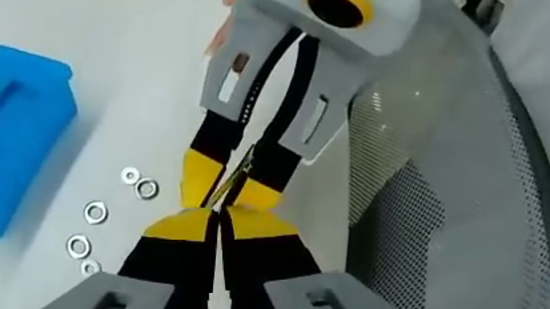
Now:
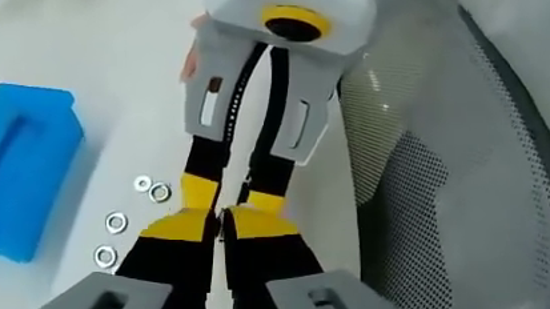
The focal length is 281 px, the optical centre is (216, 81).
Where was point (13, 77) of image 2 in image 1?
[14, 41]
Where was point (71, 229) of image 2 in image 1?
[47, 211]
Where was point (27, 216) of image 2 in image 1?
[3, 190]
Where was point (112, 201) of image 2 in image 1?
[95, 190]
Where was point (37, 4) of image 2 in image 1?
out of view
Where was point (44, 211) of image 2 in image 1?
[22, 187]
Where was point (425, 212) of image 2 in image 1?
[415, 253]
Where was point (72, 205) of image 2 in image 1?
[52, 186]
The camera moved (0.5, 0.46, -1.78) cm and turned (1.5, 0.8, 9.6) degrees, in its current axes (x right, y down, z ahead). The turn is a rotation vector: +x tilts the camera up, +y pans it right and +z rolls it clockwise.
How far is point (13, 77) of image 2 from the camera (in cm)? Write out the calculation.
Same point in image 1: (14, 41)
Lens distortion: too large to triangulate
Estimated depth ≈ 34.2 cm
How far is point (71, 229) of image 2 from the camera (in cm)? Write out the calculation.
Same point in image 1: (47, 211)
Lens distortion: too large to triangulate
Estimated depth ≈ 19.2 cm
